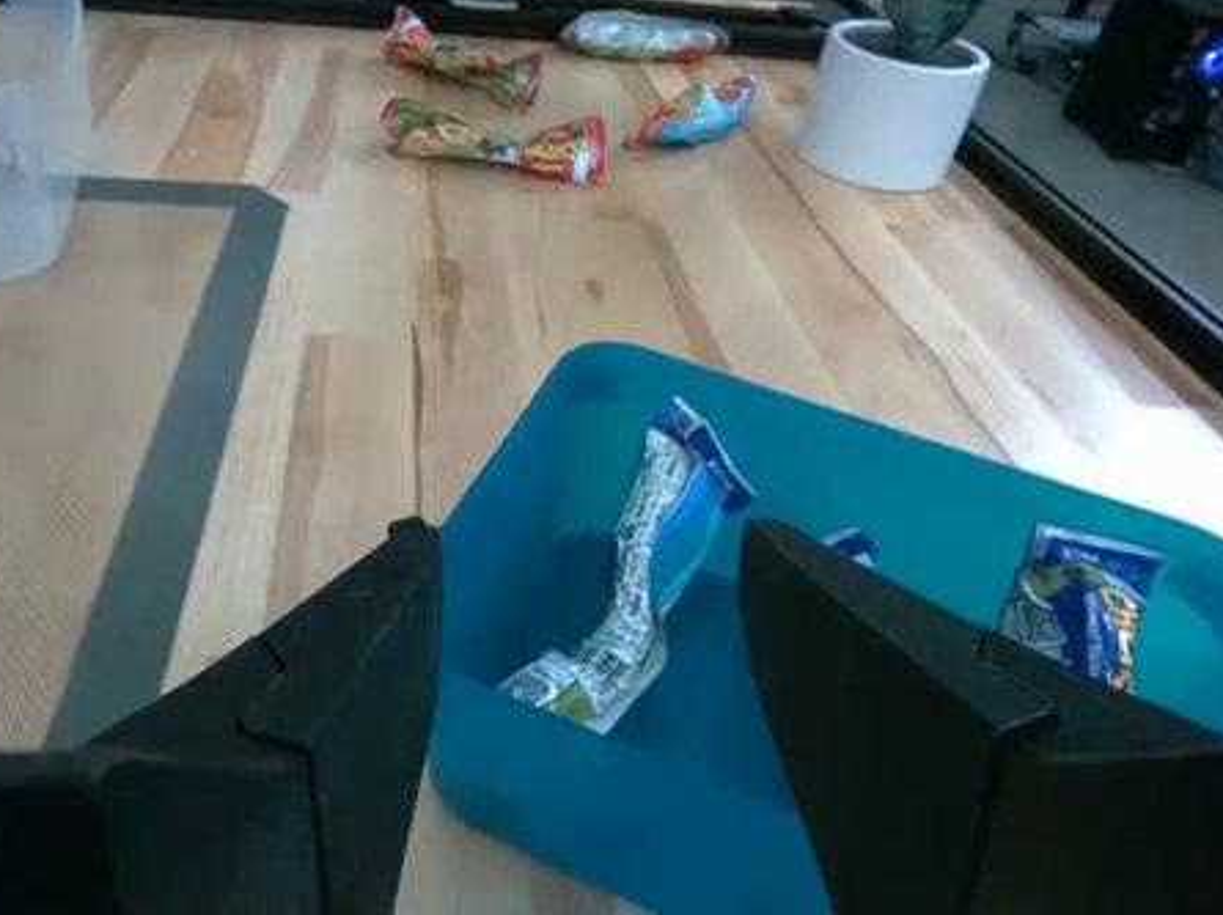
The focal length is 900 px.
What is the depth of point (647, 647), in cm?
22.0
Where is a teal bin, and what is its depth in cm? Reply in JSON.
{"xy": [649, 806], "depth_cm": 17.3}
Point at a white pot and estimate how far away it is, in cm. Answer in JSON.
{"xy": [889, 119], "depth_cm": 51.4}
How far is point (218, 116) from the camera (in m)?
0.524
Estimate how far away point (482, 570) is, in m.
0.234
